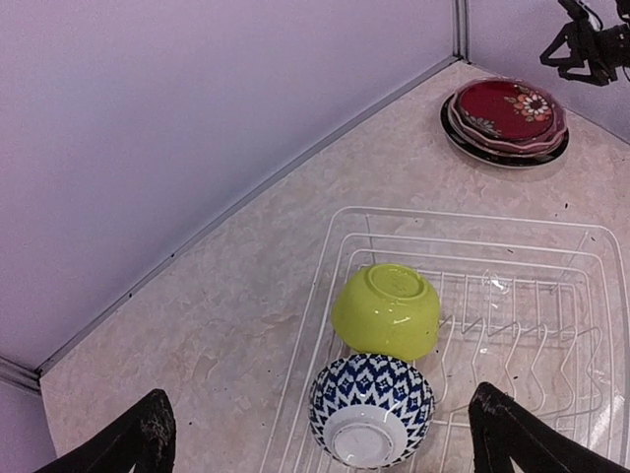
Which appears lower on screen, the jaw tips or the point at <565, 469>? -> The point at <565, 469>.
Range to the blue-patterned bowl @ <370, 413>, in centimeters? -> 24.0
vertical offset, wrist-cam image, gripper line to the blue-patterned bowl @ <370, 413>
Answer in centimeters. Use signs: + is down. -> 13.9
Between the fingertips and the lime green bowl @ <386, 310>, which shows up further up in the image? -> The lime green bowl @ <386, 310>.
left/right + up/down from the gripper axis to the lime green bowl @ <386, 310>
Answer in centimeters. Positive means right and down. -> (6.0, 9.9)
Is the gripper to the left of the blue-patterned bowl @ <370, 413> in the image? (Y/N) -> Y.
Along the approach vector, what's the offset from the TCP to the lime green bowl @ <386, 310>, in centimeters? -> 17.2
